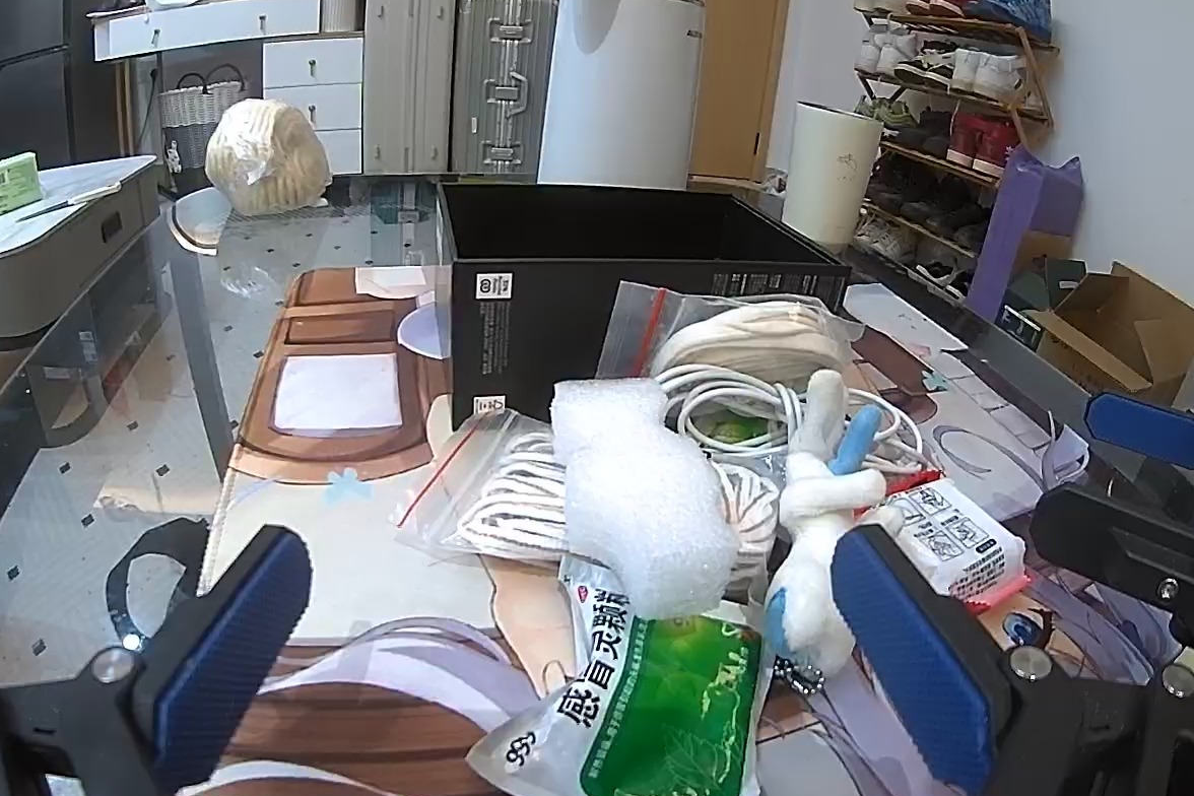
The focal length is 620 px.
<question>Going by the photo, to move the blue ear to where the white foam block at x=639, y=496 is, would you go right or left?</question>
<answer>left</answer>
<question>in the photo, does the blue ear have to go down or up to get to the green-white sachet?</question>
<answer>down</answer>
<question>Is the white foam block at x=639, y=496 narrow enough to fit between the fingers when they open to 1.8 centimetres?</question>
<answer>no</answer>
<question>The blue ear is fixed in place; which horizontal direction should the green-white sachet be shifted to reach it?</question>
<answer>right</answer>
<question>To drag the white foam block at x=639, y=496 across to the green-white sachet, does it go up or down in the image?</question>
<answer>down</answer>
